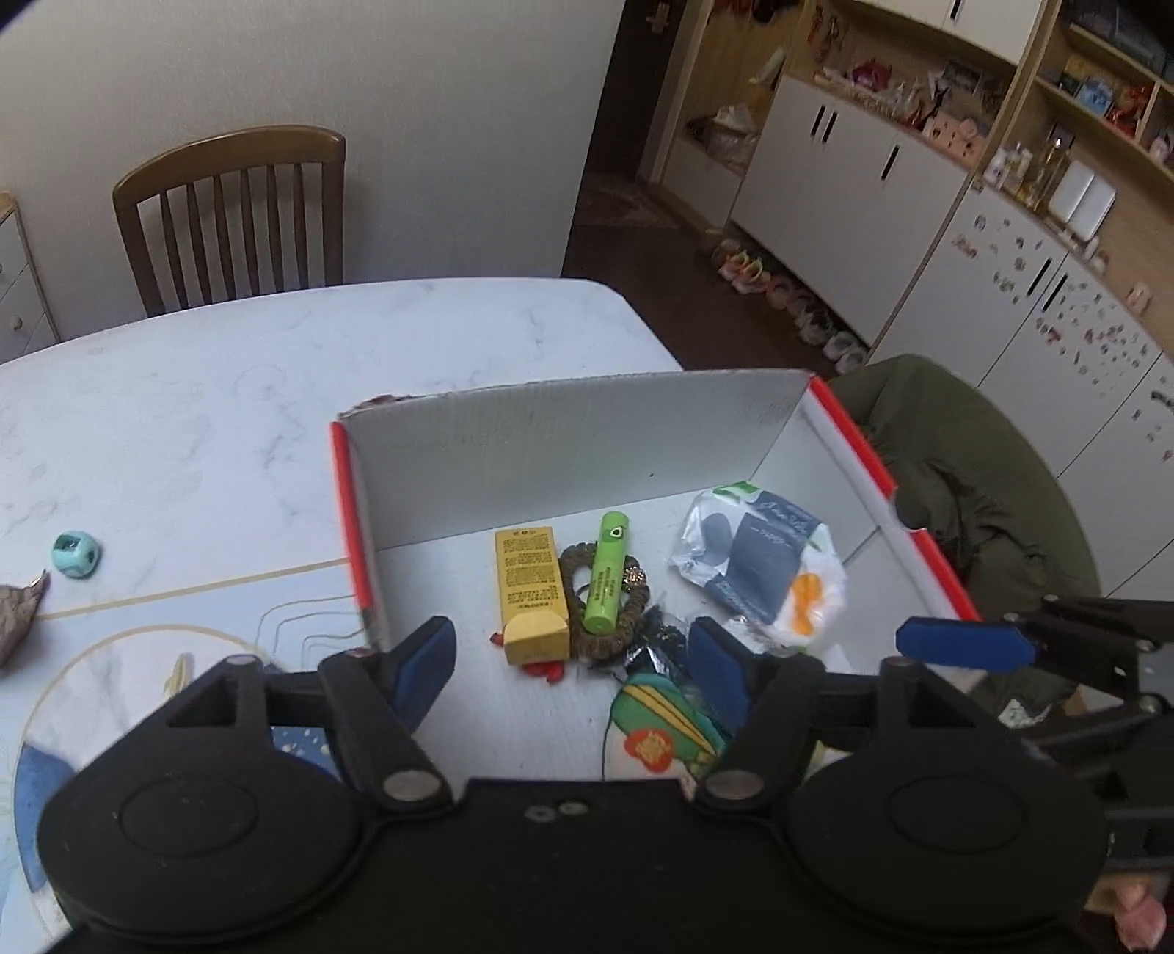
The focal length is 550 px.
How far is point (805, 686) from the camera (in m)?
0.087
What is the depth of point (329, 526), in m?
0.309
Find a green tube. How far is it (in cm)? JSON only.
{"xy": [601, 610], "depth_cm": 27.1}
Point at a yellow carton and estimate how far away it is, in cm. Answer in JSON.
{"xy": [536, 634], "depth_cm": 23.8}
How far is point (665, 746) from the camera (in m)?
0.224
